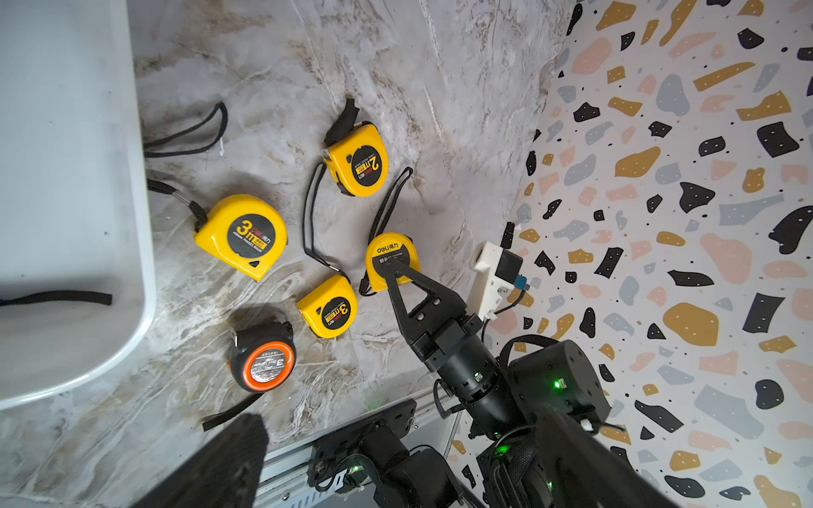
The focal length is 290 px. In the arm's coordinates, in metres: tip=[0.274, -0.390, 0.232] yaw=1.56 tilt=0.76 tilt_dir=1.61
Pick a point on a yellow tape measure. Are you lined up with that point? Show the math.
Yellow tape measure: pixel (388, 251)
Spot straight below the gripper: (231, 255)
Error right in the image ~ 0.143 m
Error up in the image ~ -0.033 m
Image right, in the arm's axes = (cos(yaw), sin(yaw)) = (cos(1.56), sin(1.56)) = (0.011, 1.000)
Image up, in the arm's axes = (-sin(yaw), cos(yaw)) = (-1.000, 0.011)
Move = error right * image right + error up * image up = 0.143 * (0.011, 1.000) + (-0.033) * (-1.000, 0.011) = (0.035, 0.143) m
New position = tip + move = (0.274, -0.390) + (0.035, 0.143) = (0.309, -0.247) m
Distance to move = sqrt(0.035**2 + 0.143**2) = 0.147 m
Lined up (within 0.02 m)? 0.147 >= 0.02, so no
